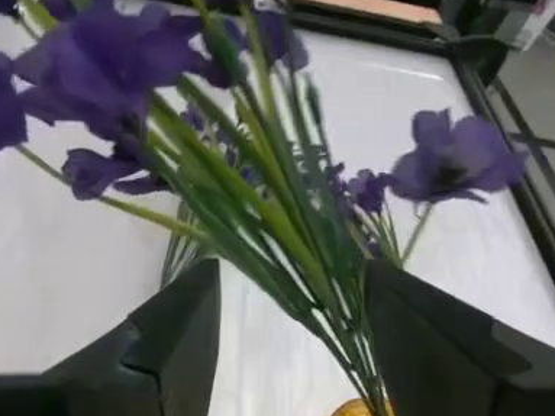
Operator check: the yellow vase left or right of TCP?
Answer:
Right, that's it.
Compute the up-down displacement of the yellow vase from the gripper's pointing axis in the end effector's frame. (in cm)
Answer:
Go 14.9cm down.
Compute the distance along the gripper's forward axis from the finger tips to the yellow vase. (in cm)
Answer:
About 10.4cm.
